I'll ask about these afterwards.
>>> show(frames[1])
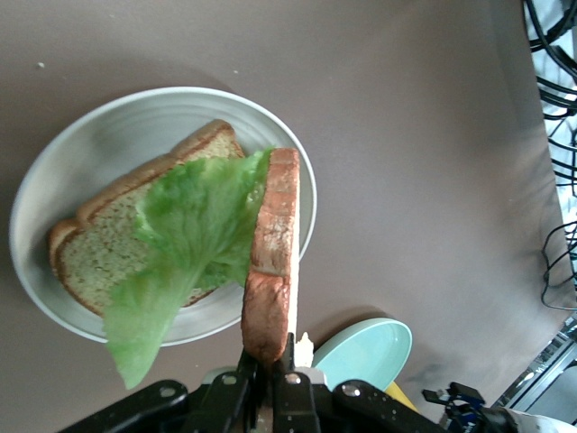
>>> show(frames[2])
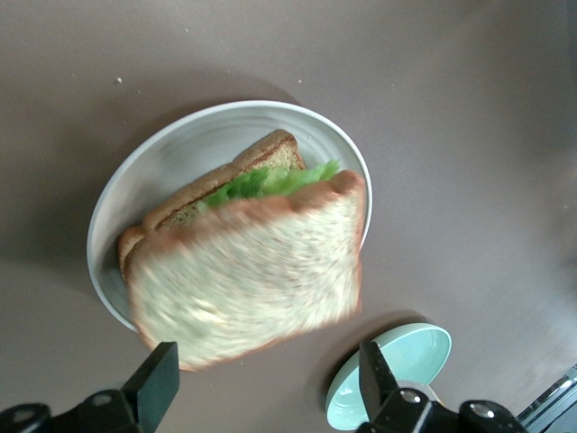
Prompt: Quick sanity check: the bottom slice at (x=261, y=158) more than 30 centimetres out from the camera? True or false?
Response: false

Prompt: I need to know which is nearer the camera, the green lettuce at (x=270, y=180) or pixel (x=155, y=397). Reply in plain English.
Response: Between the green lettuce at (x=270, y=180) and pixel (x=155, y=397), the one closer to the camera is pixel (x=155, y=397).

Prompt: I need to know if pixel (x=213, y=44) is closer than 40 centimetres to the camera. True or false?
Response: true

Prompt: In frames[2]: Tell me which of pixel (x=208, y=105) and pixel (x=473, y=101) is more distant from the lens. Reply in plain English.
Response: Of pixel (x=208, y=105) and pixel (x=473, y=101), the one sitting further away is pixel (x=473, y=101).

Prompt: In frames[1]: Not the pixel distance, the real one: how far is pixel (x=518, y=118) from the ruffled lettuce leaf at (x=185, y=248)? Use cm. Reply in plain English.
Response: The estimated distance from the ruffled lettuce leaf at (x=185, y=248) to pixel (x=518, y=118) is 41.7 centimetres.

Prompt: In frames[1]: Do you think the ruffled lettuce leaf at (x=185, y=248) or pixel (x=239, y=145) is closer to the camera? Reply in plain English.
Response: Comparing the ruffled lettuce leaf at (x=185, y=248) and pixel (x=239, y=145), the smaller distance from the camera belongs to the ruffled lettuce leaf at (x=185, y=248).

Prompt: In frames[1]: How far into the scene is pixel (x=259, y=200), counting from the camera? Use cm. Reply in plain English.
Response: The picture puts pixel (x=259, y=200) at a depth of 19.9 centimetres.

